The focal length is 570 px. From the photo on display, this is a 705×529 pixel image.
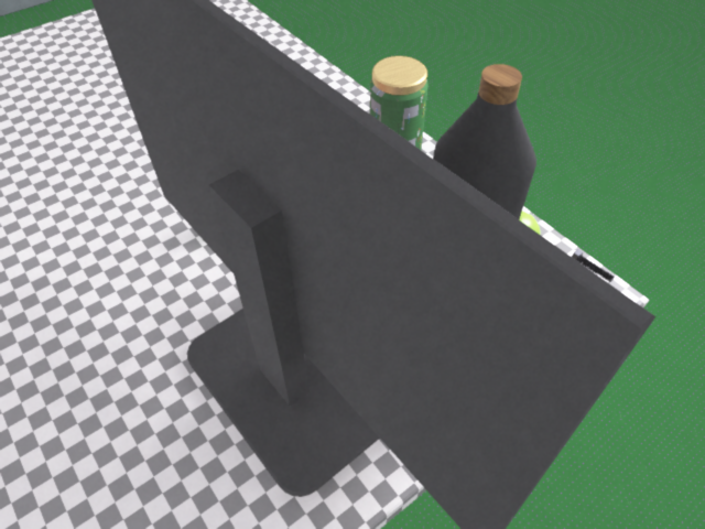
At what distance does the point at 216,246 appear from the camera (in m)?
0.601

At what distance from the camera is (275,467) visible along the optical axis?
1.808 ft

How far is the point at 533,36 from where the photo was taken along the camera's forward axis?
2577mm

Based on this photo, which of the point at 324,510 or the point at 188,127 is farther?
the point at 324,510

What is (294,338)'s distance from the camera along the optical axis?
0.511 m

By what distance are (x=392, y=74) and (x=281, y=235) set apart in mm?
422

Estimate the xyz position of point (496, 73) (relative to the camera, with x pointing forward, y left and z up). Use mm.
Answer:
(438, -110, 146)

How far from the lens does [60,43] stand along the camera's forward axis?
1.065 meters

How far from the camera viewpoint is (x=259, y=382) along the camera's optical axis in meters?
0.608

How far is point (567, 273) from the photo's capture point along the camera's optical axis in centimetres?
20.4

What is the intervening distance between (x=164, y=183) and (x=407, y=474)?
0.404 metres

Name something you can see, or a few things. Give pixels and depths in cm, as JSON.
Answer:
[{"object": "jar", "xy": [400, 96], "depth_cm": 74.4}, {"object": "bolt", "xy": [592, 266], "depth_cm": 70.2}, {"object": "monitor", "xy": [361, 276], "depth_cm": 34.6}]

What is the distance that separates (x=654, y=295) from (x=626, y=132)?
764mm

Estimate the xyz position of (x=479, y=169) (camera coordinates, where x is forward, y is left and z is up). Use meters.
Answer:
(0.464, -0.103, 0.077)

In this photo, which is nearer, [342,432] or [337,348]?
[337,348]

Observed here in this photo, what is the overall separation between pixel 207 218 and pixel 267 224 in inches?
7.90

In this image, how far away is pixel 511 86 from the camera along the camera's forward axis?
42.8cm

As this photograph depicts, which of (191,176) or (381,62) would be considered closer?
(191,176)
